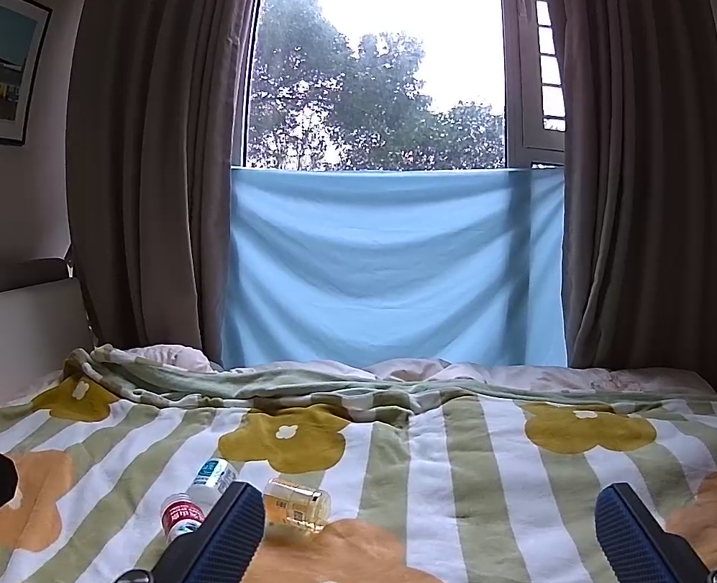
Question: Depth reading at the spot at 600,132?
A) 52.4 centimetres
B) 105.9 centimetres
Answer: B

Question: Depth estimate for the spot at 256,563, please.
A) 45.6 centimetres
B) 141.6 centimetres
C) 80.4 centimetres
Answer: A

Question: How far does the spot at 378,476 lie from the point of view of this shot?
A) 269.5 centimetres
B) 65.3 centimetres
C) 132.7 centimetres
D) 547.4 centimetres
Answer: B

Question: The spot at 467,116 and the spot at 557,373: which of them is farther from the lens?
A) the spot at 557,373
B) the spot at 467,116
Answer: B

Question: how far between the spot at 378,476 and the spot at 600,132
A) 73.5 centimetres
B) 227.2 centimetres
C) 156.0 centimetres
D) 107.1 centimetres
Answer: D

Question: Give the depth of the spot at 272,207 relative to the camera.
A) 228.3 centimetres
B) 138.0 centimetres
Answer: B

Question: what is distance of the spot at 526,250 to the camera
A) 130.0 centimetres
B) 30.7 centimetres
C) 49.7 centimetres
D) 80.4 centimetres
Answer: A

